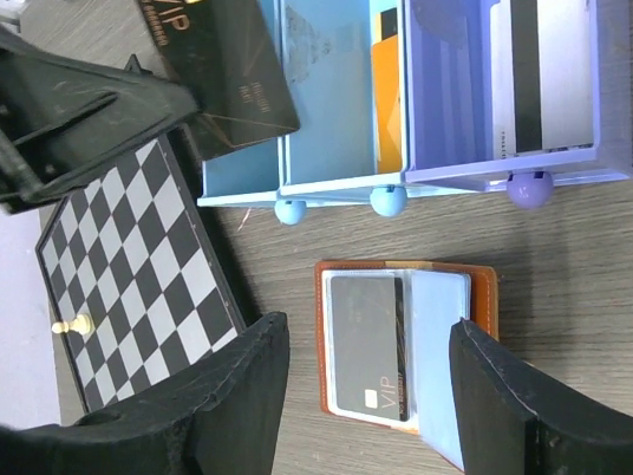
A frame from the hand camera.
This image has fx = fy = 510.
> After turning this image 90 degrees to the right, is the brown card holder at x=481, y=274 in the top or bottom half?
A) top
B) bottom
B) bottom
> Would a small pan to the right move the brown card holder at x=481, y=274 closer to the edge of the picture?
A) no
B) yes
A) no
